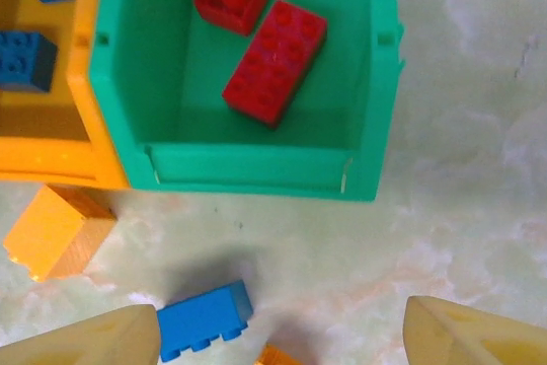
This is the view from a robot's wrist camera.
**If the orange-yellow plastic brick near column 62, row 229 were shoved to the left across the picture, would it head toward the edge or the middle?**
the edge

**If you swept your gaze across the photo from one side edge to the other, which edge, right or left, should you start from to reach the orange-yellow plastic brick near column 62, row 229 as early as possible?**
left

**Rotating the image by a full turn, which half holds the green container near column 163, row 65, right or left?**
left

